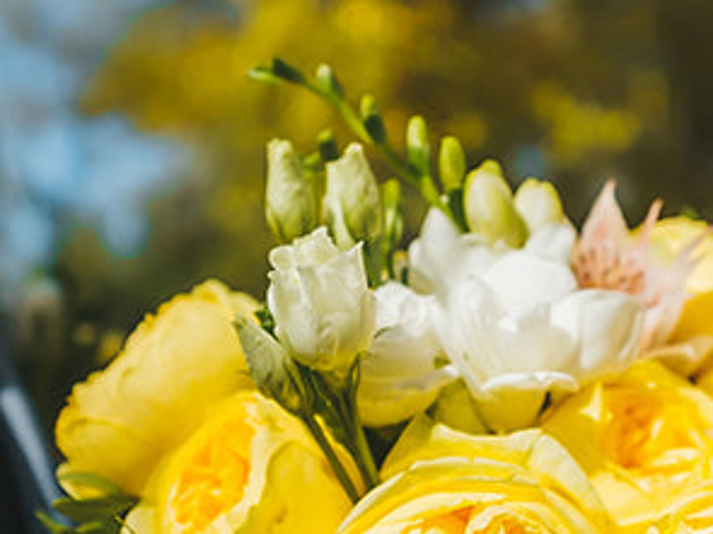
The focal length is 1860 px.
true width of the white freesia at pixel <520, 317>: 5.9 centimetres
